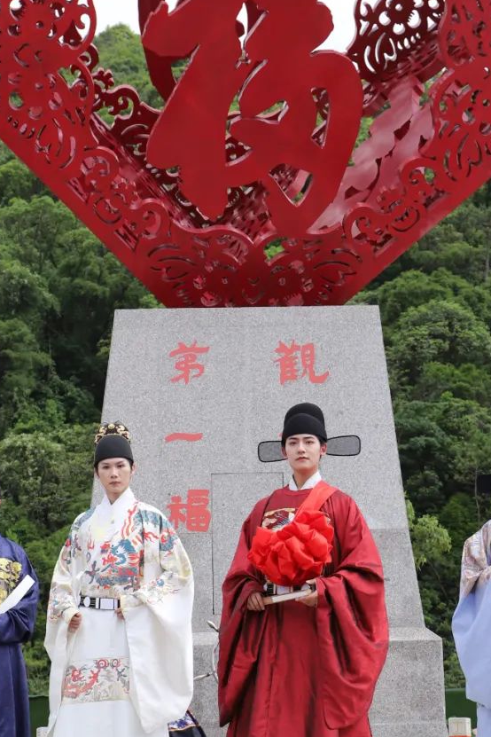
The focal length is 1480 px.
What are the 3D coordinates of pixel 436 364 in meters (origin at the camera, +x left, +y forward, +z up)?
(-3.00, 23.23, 0.05)

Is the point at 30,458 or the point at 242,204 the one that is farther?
the point at 30,458

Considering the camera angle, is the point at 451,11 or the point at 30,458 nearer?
the point at 451,11

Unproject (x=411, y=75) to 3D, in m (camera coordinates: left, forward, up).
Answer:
(-0.88, 7.91, 1.54)

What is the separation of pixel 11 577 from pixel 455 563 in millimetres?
13905

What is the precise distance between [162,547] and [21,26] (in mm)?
2879

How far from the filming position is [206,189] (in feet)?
24.0

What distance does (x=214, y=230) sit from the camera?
7.45 meters

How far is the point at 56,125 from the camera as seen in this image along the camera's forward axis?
729 cm

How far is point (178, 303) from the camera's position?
7.57 meters

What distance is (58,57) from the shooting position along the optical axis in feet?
23.8

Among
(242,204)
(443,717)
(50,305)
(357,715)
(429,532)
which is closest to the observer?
(357,715)

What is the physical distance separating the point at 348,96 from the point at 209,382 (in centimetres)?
156

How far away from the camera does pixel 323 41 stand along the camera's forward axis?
7.26 meters

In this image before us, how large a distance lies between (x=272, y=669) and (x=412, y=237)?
299 centimetres

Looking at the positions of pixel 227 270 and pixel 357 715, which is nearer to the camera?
pixel 357 715

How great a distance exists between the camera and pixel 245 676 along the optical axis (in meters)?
5.39

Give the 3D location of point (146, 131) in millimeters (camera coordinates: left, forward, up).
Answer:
(509, 7729, 1218)

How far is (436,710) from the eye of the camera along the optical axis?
21.3ft

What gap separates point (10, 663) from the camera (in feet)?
20.9

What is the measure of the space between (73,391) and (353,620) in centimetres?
1888

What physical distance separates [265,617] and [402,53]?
3677 mm

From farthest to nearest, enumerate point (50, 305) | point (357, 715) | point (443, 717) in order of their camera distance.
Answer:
point (50, 305), point (443, 717), point (357, 715)
